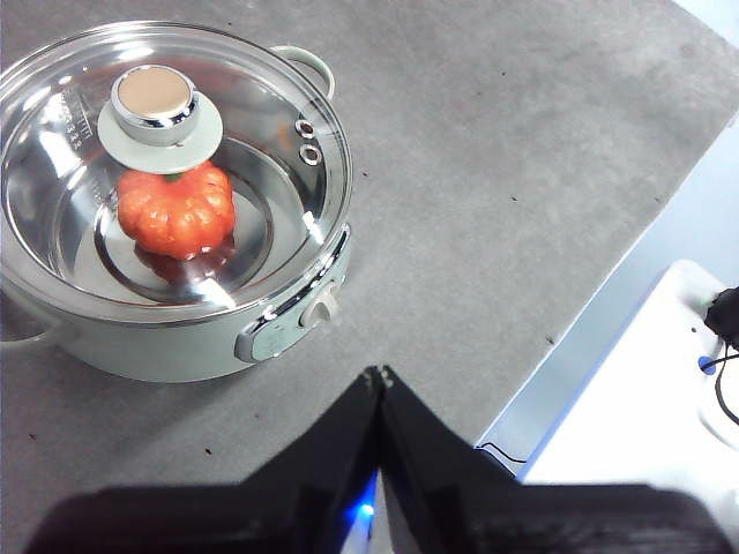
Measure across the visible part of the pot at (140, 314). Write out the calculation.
Actual size ≈ 26.6 cm
Edge pixels: (175, 23), (177, 381)
Size in pixels = √((177 - 175)² + (381 - 23)²) = 358 px
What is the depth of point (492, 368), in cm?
48.0
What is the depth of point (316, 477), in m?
0.080
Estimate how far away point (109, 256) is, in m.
0.407
